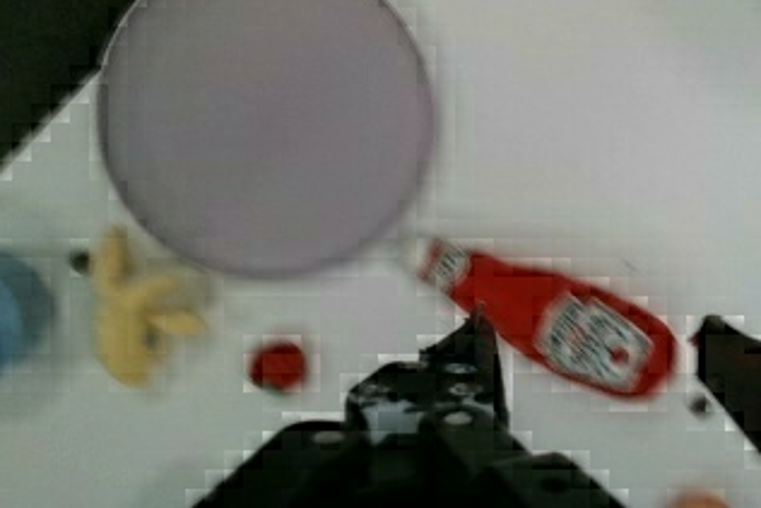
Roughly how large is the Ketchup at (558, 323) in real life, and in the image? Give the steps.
Real size: about 20.3 cm
Edges: (413, 265), (670, 368)
Apparent size = sqrt((670 - 413)^2 + (368 - 265)^2) = 277 px
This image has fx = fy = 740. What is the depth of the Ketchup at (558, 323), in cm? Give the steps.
Distance = focal length * real size / apparent size = 740 * 20.3 / 277 = 54.2 cm
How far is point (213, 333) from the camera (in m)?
0.561
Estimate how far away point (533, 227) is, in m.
0.570
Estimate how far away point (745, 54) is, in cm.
58.0
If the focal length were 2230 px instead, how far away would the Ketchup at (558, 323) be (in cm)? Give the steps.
Distance = focal length * real size / apparent size = 2230 * 20.3 / 277 = 163.4 cm
